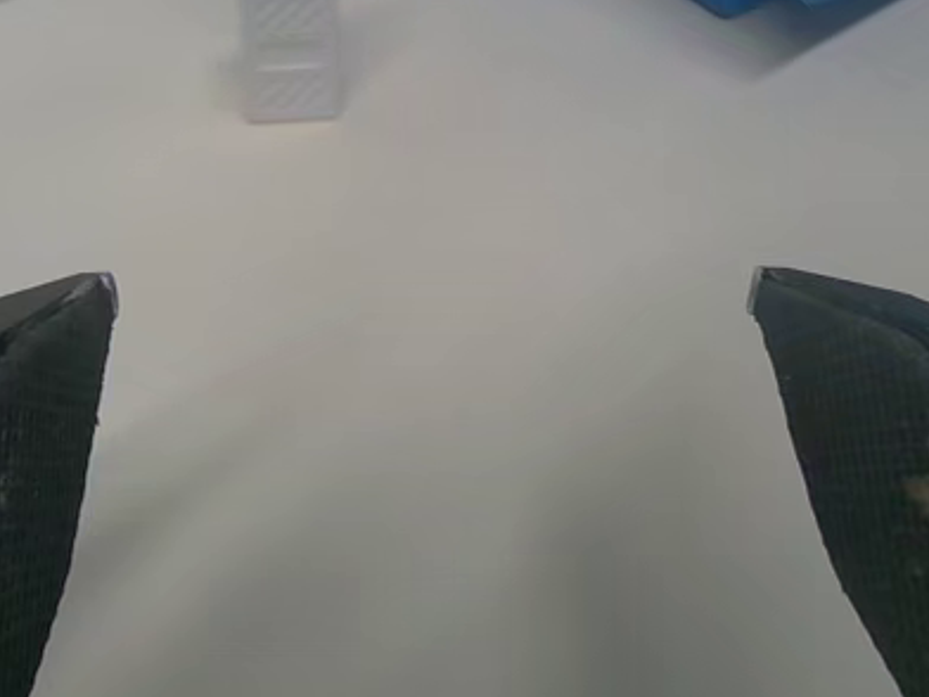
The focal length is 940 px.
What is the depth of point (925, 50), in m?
0.213
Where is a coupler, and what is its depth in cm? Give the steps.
Pixel: (287, 24)
Edges: (241, 31), (340, 26)
Apparent size = sqrt((340 - 241)**2 + (31 - 26)**2) = 99 px
Physical size ~ 1.9 cm
Depth = focal length * physical size / apparent size = 940 * 1.9 / 99 = 18.0 cm
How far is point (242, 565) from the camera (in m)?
0.117
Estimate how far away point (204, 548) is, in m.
0.117
